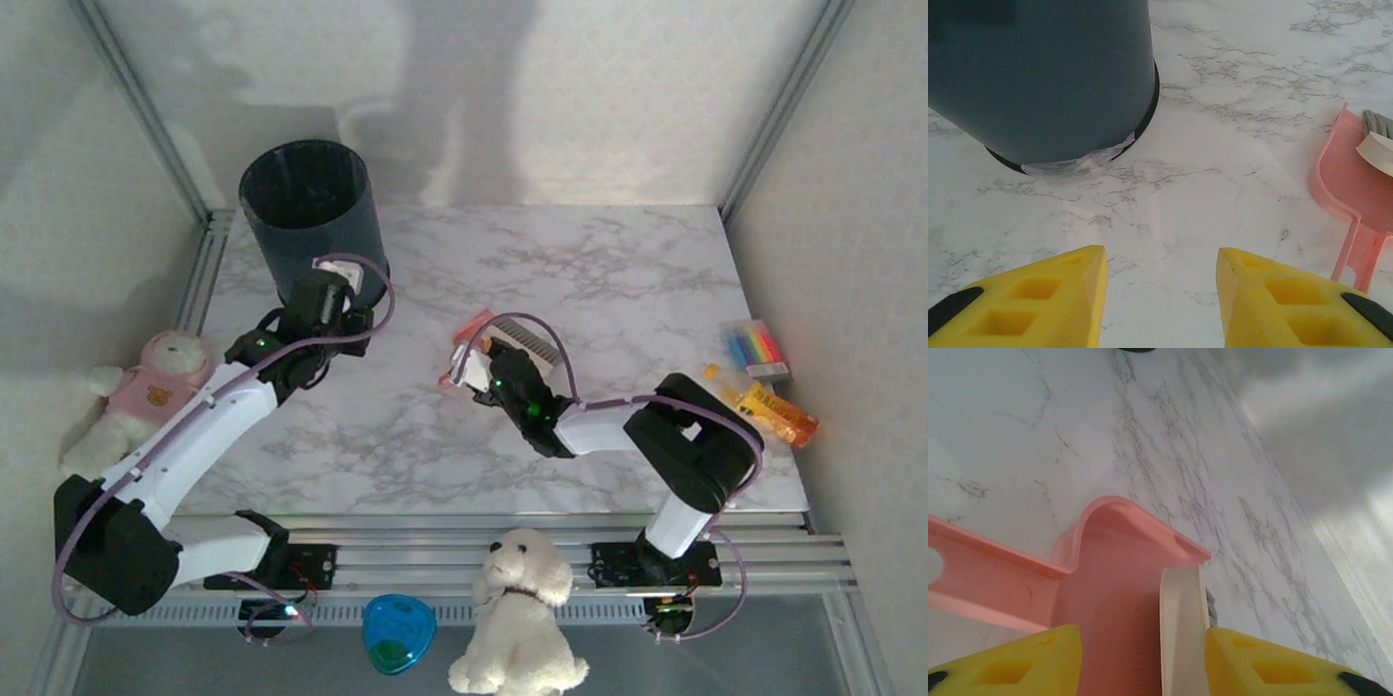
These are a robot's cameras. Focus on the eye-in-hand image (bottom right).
(1) How much left-right adjustment before the fingers are lined up with the dustpan near (x=1111, y=566) in centimetres?
Solution: For the dustpan near (x=1111, y=566): 2.0 cm left.
(2) Horizontally speaking, is the brush near (x=1185, y=622) right of the tool tip? (yes/no)
Solution: Yes
(3) How far forward along the approach axis does the brush near (x=1185, y=622) sit relative to the gripper's fingertips in centimetres?
Solution: 5.0 cm.
(4) Forward distance along the approach axis, fingertips to the dustpan near (x=1111, y=566) in centimetres?
Solution: 9.1 cm.
